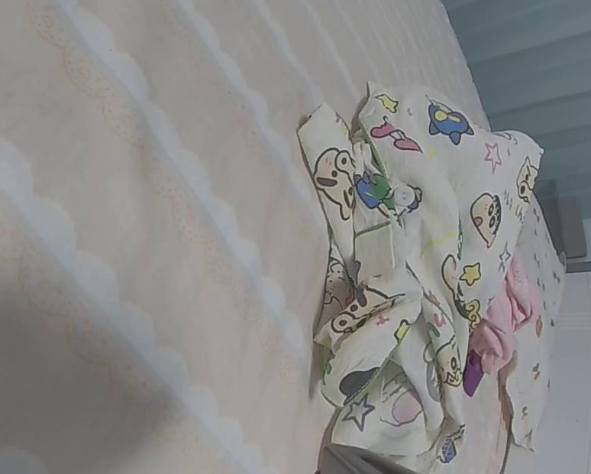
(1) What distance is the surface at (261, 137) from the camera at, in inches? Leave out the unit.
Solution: 9.7
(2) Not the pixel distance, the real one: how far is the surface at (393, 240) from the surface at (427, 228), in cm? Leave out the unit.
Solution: 3.9
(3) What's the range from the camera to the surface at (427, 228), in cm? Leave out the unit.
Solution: 30.2
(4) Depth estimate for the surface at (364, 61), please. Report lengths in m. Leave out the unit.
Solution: 0.418
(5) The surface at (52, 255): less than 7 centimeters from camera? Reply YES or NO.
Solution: NO
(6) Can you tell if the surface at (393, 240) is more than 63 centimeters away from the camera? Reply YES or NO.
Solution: NO
